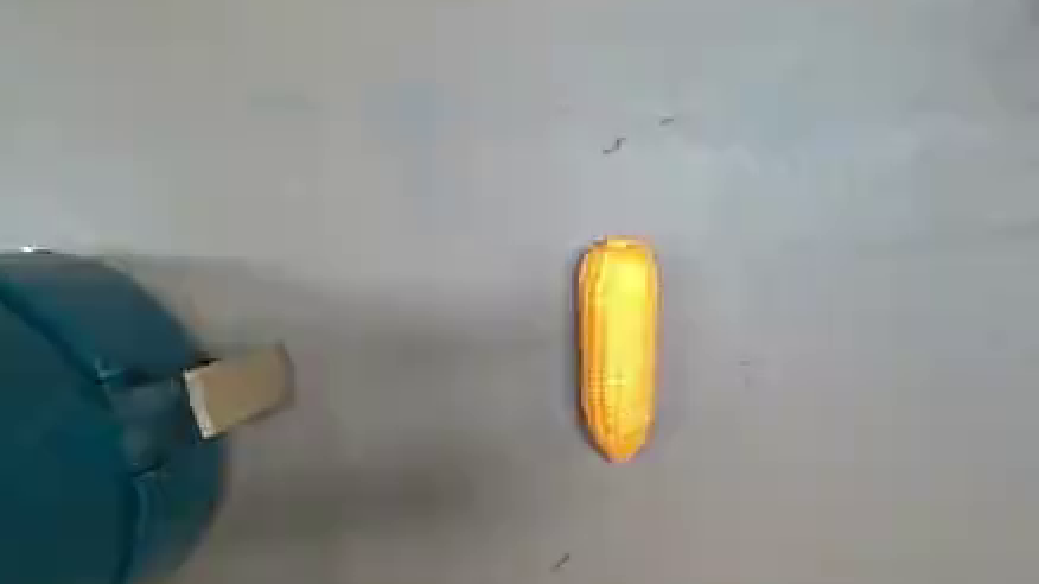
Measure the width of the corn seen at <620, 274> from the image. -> Just about 4.5 centimeters.
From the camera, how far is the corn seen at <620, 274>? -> That's 53.1 centimeters.
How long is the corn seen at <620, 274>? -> Roughly 13.5 centimeters at its longest.
